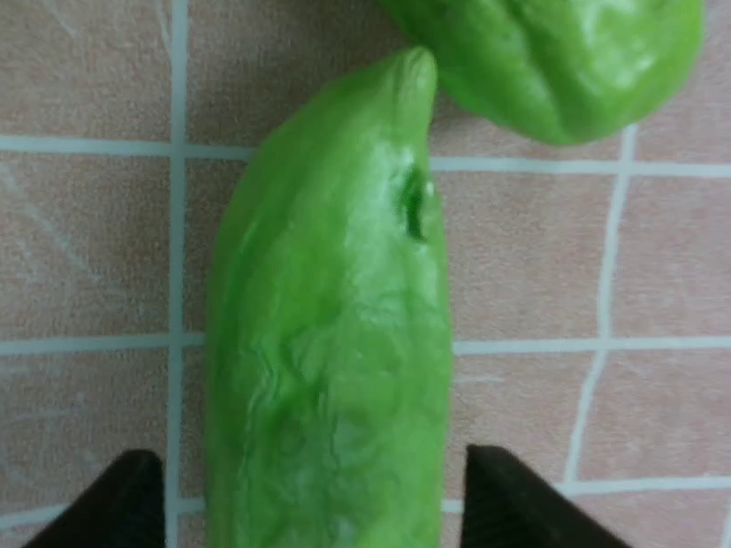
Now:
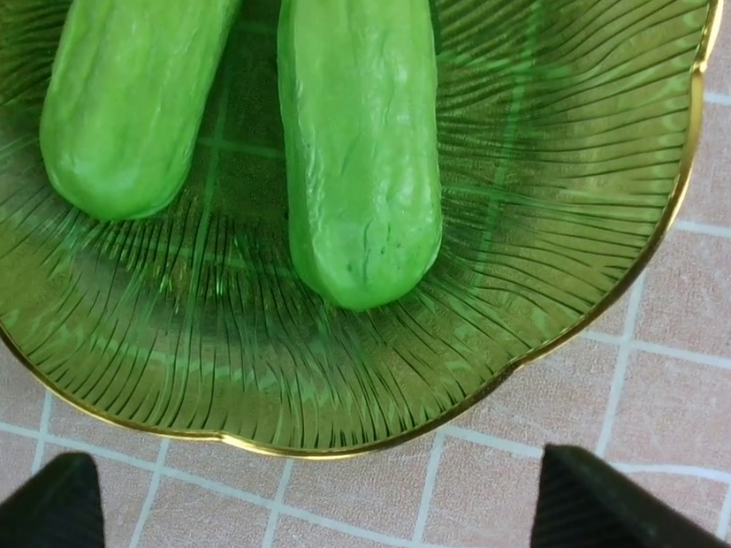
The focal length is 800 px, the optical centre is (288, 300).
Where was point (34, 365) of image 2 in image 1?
out of view
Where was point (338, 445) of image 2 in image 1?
out of view
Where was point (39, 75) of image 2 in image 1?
out of view
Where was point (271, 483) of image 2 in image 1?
out of view
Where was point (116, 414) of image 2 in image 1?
out of view
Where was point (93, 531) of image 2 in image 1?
on the gripper
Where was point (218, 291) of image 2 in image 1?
out of view
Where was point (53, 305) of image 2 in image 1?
out of view
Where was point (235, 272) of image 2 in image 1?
out of view
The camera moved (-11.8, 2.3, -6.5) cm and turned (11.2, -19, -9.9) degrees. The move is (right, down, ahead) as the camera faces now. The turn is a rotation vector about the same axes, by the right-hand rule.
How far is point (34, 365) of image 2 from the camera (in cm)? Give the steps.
In image 1: out of view, so can't triangulate
Estimated depth ≈ 25.7 cm
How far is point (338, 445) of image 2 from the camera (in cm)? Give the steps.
In image 1: out of view, so can't triangulate
Estimated depth ≈ 24.4 cm
